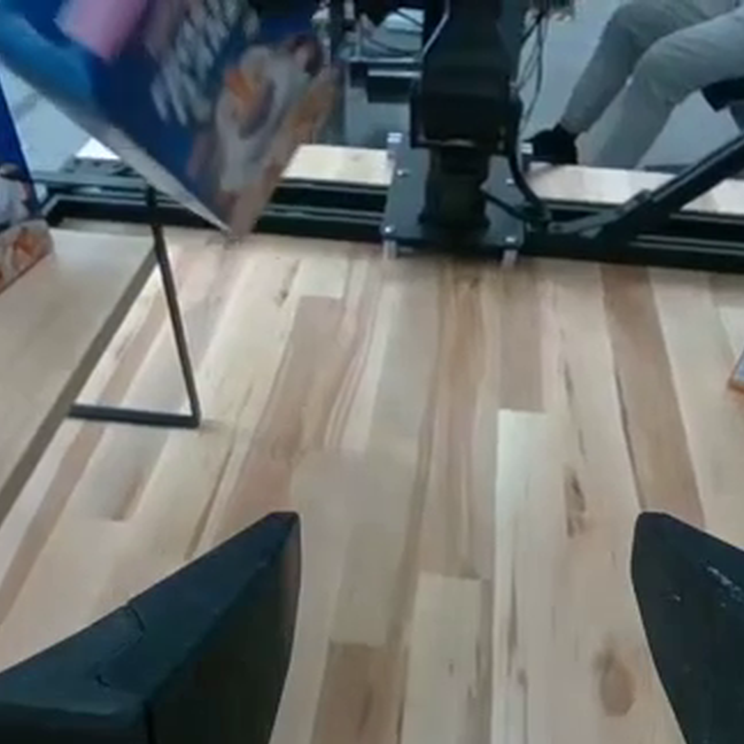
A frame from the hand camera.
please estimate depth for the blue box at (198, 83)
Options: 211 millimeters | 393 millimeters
211 millimeters
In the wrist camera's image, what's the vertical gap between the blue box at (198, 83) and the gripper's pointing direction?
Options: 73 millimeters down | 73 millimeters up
73 millimeters up
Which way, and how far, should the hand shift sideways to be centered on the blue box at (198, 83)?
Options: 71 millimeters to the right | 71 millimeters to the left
71 millimeters to the left
